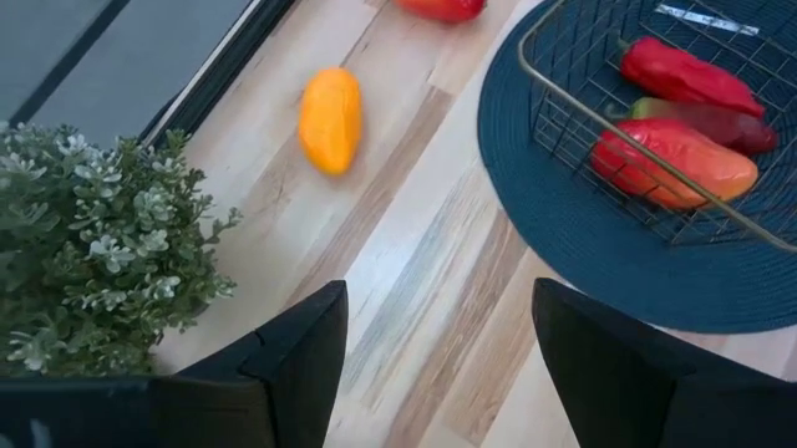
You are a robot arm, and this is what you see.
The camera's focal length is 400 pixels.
Operator: Which way does the bushy potted plant slide in the picture if it's pulled away from the orange pepper at (330, 120), right or left?
Robot: Left.
Operator: In a pixel editor, which arrow, left or right, would you hold to drag a marker placed on the bushy potted plant over to the orange pepper at (330, 120)?
Robot: Right.
Operator: If both were identical tools, which would look larger to this wrist camera, the red-orange pepper at (674, 75) or the bushy potted plant?
Robot: The bushy potted plant.
Operator: If someone denied that the bushy potted plant is farther from the camera than the orange pepper at (330, 120), would they be wrong or right?
Robot: Right.
